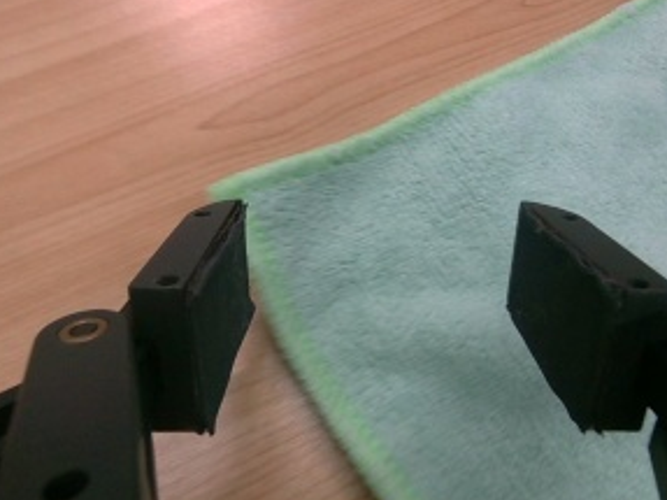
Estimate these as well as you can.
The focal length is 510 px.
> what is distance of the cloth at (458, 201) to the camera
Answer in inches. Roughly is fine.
Roughly 5 in
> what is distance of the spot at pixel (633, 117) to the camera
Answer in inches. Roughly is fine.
Roughly 6 in
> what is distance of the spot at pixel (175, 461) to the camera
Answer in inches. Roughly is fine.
Roughly 4 in
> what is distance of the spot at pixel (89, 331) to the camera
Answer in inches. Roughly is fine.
Roughly 3 in
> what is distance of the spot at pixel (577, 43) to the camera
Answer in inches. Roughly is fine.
Roughly 7 in
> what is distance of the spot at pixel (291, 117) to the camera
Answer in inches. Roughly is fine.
Roughly 6 in
